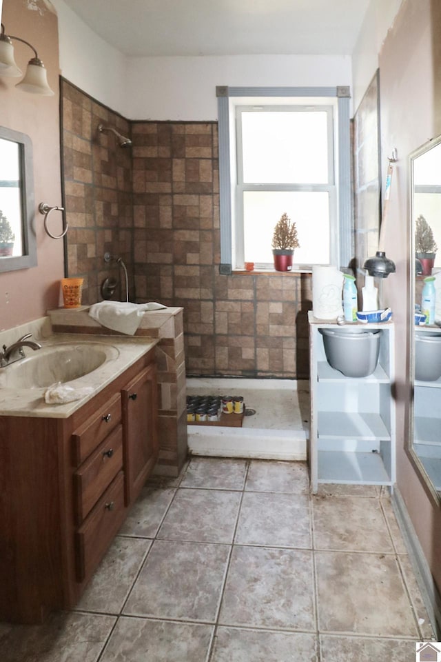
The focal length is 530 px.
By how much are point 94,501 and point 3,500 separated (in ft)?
1.05

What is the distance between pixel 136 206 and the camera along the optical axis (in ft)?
13.6

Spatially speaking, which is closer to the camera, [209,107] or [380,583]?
[380,583]

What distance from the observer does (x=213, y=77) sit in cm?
397

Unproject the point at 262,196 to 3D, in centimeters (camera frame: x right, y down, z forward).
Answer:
(34, -107, 423)

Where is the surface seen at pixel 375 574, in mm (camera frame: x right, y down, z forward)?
(610, 960, 2092)

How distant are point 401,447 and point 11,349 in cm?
181

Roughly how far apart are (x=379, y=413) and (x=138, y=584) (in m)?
1.59

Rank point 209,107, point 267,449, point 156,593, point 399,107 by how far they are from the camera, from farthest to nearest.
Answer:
point 209,107
point 267,449
point 399,107
point 156,593

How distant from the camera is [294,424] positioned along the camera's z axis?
340 cm

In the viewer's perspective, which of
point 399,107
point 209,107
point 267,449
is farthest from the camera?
point 209,107

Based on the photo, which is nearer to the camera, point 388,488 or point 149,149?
point 388,488

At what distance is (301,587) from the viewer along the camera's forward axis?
202 cm

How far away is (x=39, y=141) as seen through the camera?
9.01 ft

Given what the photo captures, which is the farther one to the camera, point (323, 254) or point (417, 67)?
point (323, 254)

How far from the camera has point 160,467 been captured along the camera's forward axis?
2943 millimetres

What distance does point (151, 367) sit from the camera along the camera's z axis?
8.99 ft

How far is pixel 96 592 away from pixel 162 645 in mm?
388

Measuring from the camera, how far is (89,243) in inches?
135

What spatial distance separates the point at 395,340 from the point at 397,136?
0.95 m

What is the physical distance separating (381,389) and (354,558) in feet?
3.29

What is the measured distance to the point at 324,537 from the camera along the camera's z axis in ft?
7.73

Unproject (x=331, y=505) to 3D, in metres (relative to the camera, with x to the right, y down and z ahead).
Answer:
(0.55, 0.86, 2.64)
